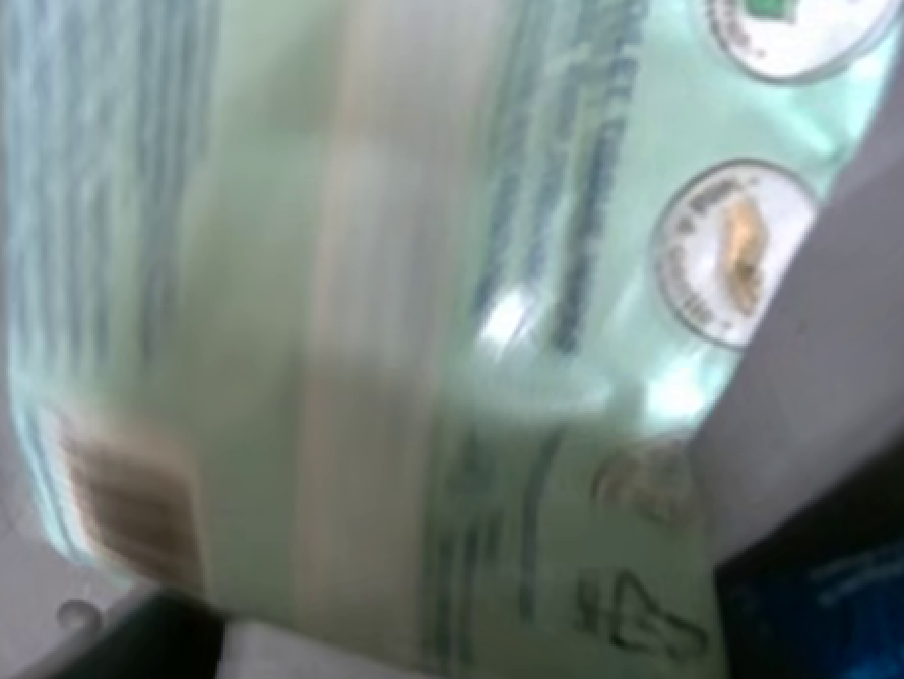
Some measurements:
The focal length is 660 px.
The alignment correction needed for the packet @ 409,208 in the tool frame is 0.001 metres to the left and 0.047 metres up.
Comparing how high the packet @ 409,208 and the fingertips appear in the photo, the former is higher.
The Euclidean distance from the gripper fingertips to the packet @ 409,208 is 0.054 metres.
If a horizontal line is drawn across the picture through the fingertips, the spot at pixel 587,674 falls below it.
